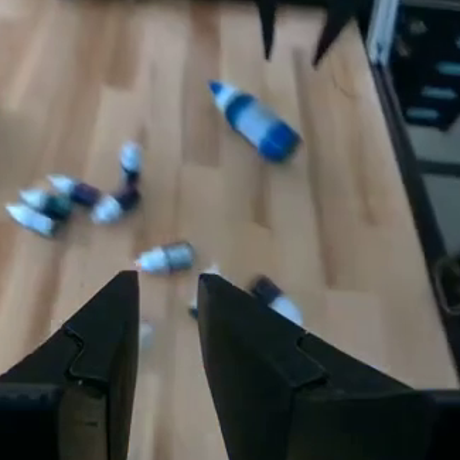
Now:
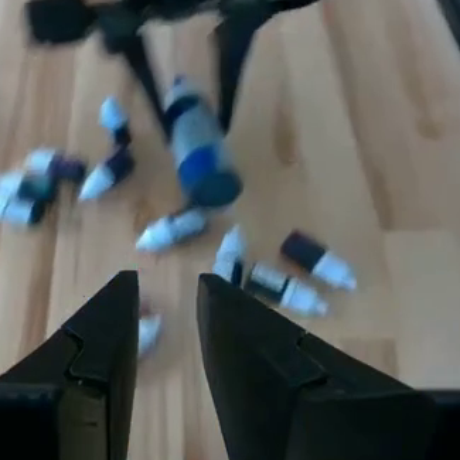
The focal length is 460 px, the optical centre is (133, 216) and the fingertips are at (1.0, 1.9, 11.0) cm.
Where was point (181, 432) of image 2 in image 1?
[152, 442]
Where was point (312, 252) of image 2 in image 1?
[272, 294]
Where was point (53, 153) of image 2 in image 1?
[71, 179]
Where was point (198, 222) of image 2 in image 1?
[187, 256]
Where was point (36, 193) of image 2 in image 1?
[53, 211]
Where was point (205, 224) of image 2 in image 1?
[192, 258]
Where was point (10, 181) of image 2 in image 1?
[30, 197]
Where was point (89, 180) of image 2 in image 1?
[100, 208]
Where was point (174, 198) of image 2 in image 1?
[169, 234]
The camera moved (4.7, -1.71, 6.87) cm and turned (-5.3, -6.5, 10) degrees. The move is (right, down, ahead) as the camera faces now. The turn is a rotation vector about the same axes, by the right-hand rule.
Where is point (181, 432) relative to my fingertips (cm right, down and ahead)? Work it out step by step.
Same point in image 1: (152, 442)
Lens distortion: small
With the camera's turn undone = (152, 442) rotated by (5.3, 6.5, -10) degrees = (237, 384)
Parallax in x = 237 - 181 = 56 px
Pixels from centre = 237 - 133 = 104 px
Depth = (focal length * move right - pixels from centre * move ahead) / parallax = (460 * 4.7 - 104 * 6.87) / 56 = (2162 - 714.48) / 56 = 1447.52 / 56 = 25.8 cm
Right of the camera = (x - centre x) * depth / focal length = (181 - 133) * 25.8 / 460 = 2.7 cm
Down from the camera = (y - centre y) * depth / focal length = (432 - 216) * 25.8 / 460 = 12.1 cm
From the fingertips = (right, down, depth) - fingertips = (2.7, 12.1, 25.8) - (1.0, 1.9, 11.0) = (1.7, 10.2, 14.8) cm
Would closing now pinch that exact spot? no
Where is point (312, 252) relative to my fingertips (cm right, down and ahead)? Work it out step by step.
Same point in image 1: (272, 294)
Lens distortion: small
With the camera's turn undone = (272, 294) rotated by (5.3, 6.5, -10) degrees = (338, 223)
Parallax in y = 223 - 252 = -29 px
Pixels from centre = 223 - 216 = 7 px
Depth = (focal length * move down - pixels from centre * move ahead) / parallax = (460 * (-1.71) - 7 * 6.87) / (-29) = (-786.6 - 48.09) / (-29) = -834.69 / (-29) = 28.8 cm
Right of the camera = (x - centre x) * depth / focal length = (312 - 133) * 28.8 / 460 = 11.2 cm
Down from the camera = (y - centre y) * depth / focal length = (252 - 216) * 28.8 / 460 = 2.3 cm
From the fingertips = (right, down, depth) - fingertips = (11.2, 2.3, 28.8) - (1.0, 1.9, 11.0) = (10.2, 0.4, 17.8) cm
Would closing now pinch that exact spot? no
